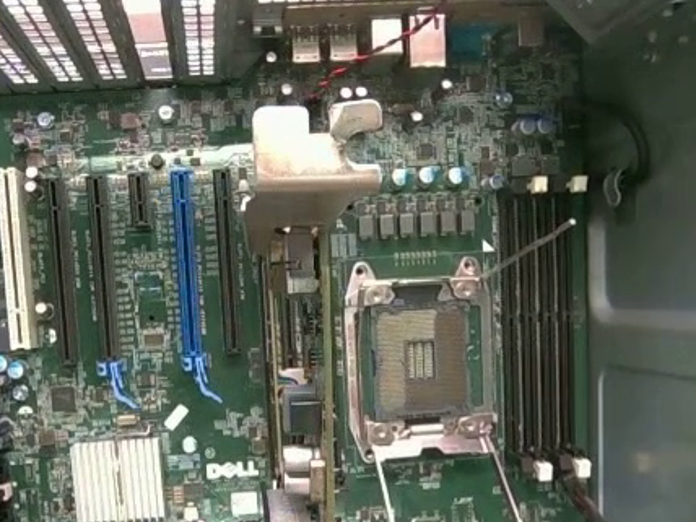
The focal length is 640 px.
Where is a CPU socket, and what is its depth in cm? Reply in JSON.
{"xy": [418, 332], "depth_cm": 32.7}
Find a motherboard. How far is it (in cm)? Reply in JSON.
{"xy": [155, 352], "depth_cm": 32.1}
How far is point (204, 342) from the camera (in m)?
0.321
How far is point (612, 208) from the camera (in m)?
0.315
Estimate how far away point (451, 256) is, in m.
0.326
